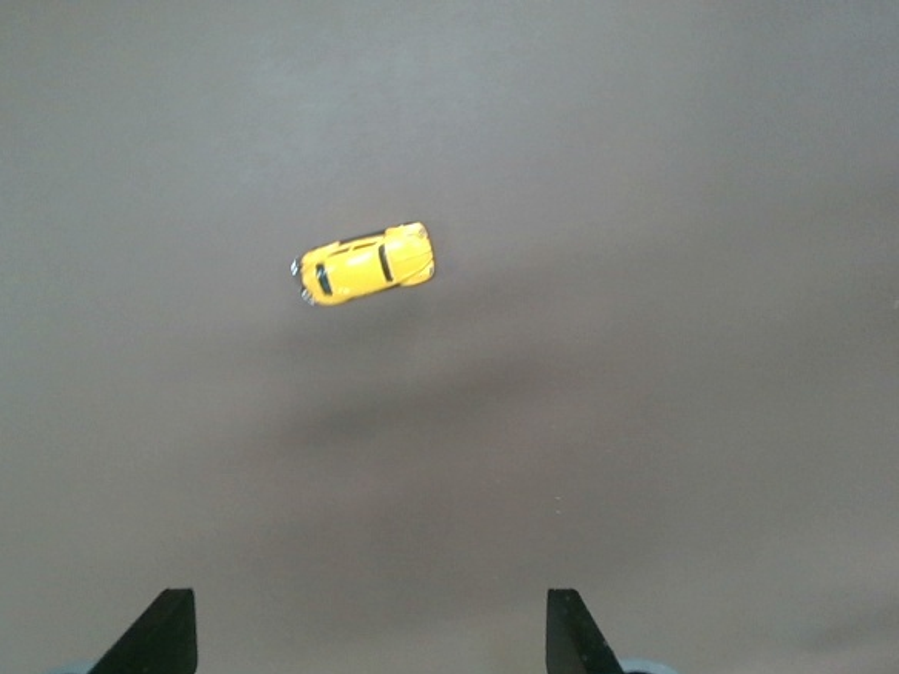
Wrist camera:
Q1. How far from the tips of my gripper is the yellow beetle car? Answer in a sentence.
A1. The yellow beetle car sits 335 mm from the gripper's fingertips.

